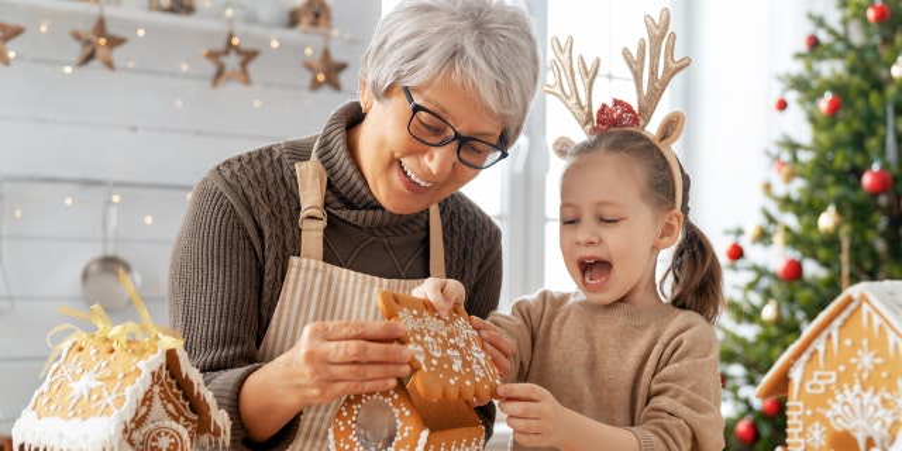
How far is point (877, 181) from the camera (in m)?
3.250
